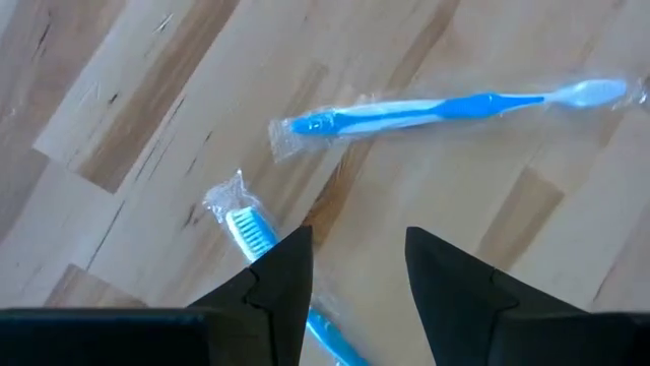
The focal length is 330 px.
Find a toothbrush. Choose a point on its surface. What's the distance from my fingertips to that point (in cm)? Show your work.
Where the fingertips would meet: at (357, 243), depth: about 11.0 cm
Toothbrush: at (382, 116), depth: about 17.5 cm
Forward = object depth - fingertip depth = 17.5 - 11.0 = 6.5 cm
Right of the fingertips: about 1.9 cm
Down from the fingertips: about -5.6 cm
Distance = sqrt(forward^2 + right^2 + down^2) = sqrt(6.5^2 + 1.9^2 + (-5.6)^2) = 8.8 cm
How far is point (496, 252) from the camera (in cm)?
19.0
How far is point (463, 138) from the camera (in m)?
0.185
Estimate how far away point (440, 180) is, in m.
0.184
